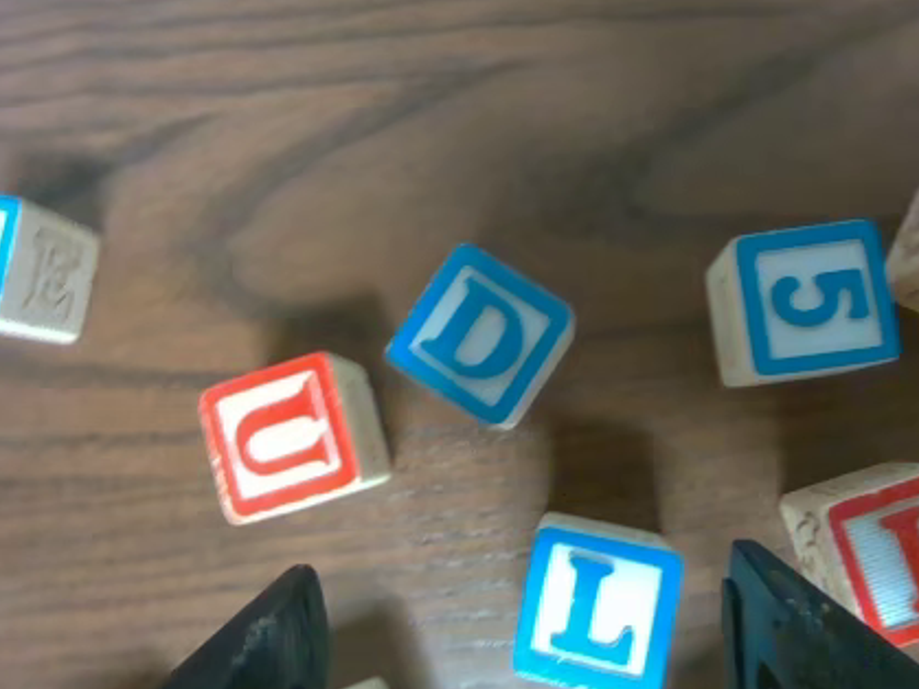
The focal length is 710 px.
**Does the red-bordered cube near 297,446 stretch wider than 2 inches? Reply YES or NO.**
NO

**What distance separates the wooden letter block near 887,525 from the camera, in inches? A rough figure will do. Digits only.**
6

